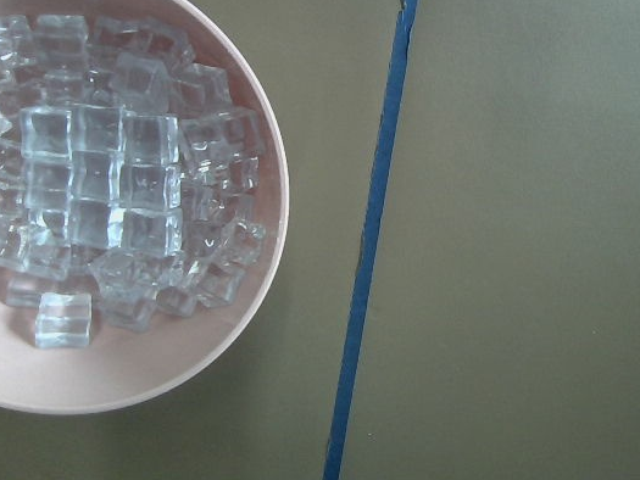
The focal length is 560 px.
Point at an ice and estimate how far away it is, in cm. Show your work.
Position in the image: (64, 319)
Endpoints: (63, 294), (63, 346)
Size in the image = 346 - 294 = 52 px
True size ≈ 2.7 cm
Depth = focal length * true size / size in the image = 560 * 2.7 / 52 = 29.1 cm
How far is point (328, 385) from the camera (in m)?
0.355
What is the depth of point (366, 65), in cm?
33.5
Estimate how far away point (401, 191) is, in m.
0.345
